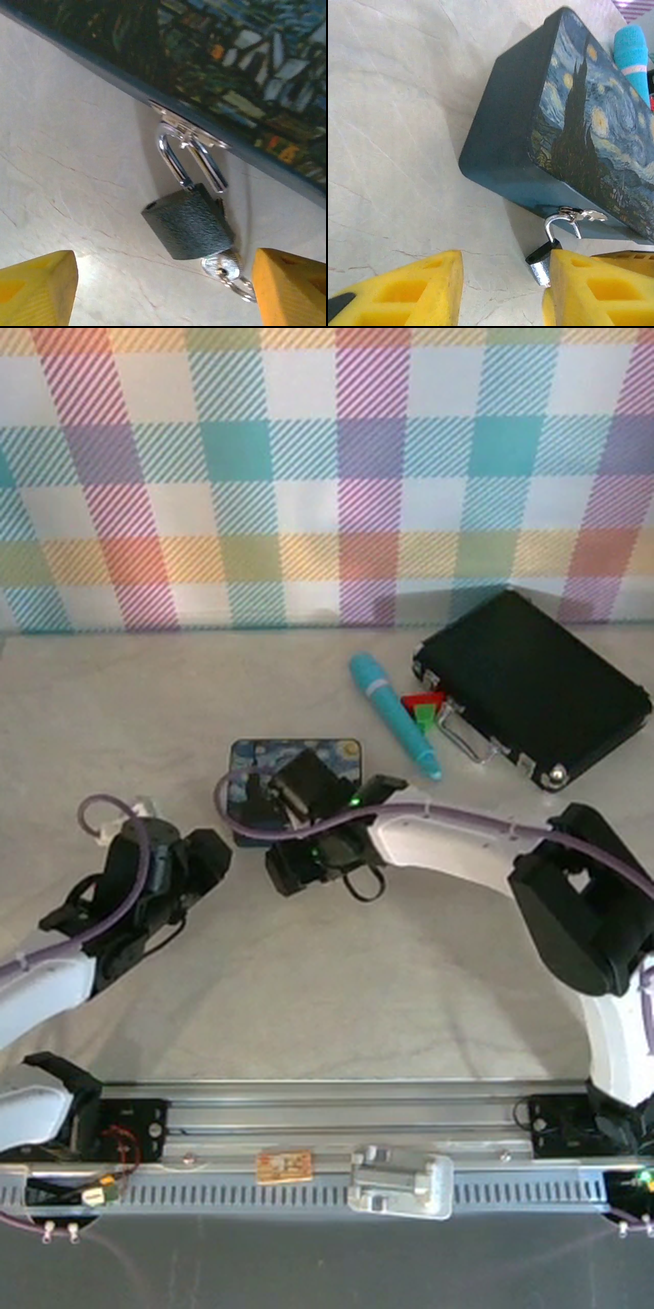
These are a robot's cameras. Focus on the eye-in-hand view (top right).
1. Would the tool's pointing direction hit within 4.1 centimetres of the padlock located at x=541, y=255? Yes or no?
no
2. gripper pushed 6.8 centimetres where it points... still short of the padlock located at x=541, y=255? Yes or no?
yes
